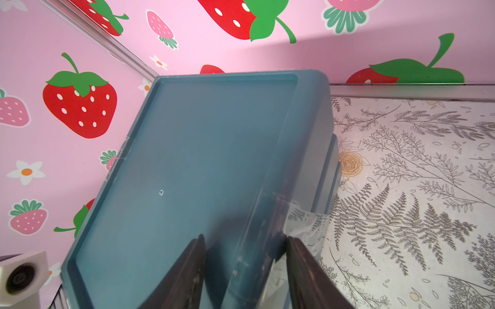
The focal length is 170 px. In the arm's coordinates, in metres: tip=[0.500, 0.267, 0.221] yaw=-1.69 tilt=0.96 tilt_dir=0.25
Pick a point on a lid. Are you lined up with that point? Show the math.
Lid: at (200, 160)
Going straight down, the gripper lands at: (245, 250)
Error right in the image ≈ -0.034 m
Error up in the image ≈ 0.054 m
Image right, in the arm's axes = (cos(yaw), sin(yaw)) = (cos(-1.69), sin(-1.69)) = (-0.119, -0.993)
Image up, in the arm's axes = (-sin(yaw), cos(yaw)) = (0.993, -0.119)
Move = error right · image right + error up · image up = -0.034 · (-0.119, -0.993) + 0.054 · (0.993, -0.119) = (0.058, 0.027) m
Goal = tip + move = (0.500, 0.267) + (0.058, 0.027) = (0.558, 0.294) m
Length of the move = √(0.058² + 0.027²) = 0.064 m
Lined up (within 0.02 m)? 0.064 ≥ 0.02, so no
